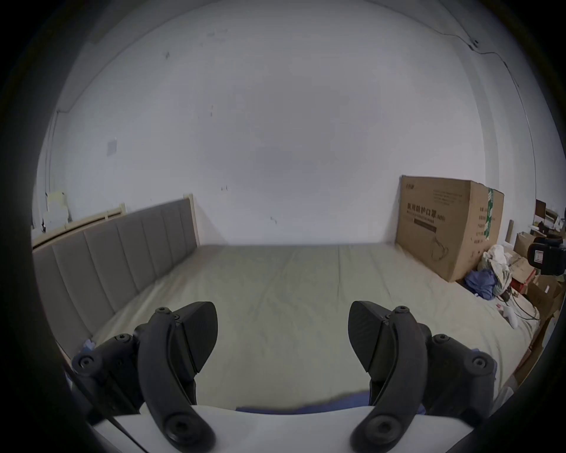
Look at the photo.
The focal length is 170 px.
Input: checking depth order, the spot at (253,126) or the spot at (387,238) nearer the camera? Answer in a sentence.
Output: Comparing the spot at (253,126) with the spot at (387,238), the nearer to the camera is the spot at (253,126).
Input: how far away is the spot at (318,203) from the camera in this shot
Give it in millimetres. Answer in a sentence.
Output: The spot at (318,203) lies at roughly 1077 millimeters from the camera.
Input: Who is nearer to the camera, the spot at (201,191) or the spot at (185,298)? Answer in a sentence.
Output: Out of the spot at (201,191) and the spot at (185,298), closest to the camera is the spot at (185,298).
